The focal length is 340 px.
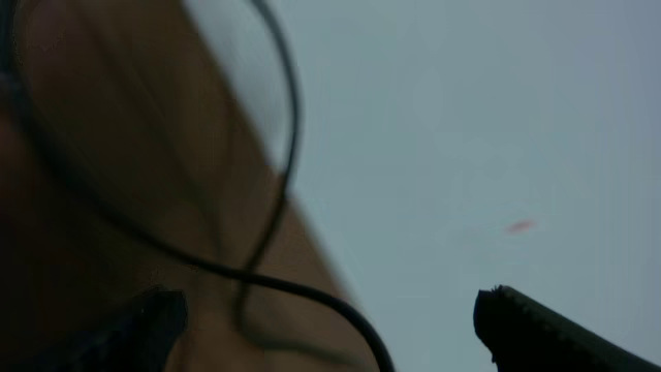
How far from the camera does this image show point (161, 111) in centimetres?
21.8

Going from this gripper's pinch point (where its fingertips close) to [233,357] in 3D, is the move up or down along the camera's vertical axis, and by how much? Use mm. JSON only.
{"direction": "down", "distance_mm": 84}

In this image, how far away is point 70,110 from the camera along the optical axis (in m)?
0.17

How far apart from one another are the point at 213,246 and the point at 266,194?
2.78 inches

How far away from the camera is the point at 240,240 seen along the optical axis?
255 millimetres

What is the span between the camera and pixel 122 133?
0.19m

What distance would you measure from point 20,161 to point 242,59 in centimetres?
14.9

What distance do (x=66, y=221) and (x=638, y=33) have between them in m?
0.34

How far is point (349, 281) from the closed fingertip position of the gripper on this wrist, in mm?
242

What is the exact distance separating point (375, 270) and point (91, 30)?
27.1 centimetres

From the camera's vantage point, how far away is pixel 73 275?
0.533ft

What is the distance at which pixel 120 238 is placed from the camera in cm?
18.3

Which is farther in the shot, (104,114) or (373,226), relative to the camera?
(373,226)

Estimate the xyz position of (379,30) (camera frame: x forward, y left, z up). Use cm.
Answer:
(21.2, -3.0, 9.9)

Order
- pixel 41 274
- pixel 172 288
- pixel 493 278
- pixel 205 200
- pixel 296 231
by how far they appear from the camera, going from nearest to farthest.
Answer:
1. pixel 41 274
2. pixel 172 288
3. pixel 205 200
4. pixel 493 278
5. pixel 296 231

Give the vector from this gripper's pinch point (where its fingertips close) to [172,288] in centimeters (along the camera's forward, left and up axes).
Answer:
(10.8, 9.6, -2.9)

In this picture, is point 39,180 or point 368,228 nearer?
point 39,180

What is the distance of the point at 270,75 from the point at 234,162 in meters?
0.07

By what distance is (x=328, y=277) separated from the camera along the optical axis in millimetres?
336

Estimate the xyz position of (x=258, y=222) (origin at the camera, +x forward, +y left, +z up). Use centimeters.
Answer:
(27.5, 6.1, -3.0)

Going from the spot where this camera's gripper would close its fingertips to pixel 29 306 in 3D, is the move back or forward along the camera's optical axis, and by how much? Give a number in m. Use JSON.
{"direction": "forward", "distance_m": 0.051}

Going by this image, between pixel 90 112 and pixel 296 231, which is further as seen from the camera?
pixel 296 231

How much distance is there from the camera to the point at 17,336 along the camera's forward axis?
5.60 inches

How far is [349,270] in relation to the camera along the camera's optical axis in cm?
32.1

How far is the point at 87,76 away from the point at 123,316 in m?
0.17

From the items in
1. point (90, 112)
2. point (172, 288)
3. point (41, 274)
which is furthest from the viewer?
point (172, 288)

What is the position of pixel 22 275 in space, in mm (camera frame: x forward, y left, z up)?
(147, 137, -39)
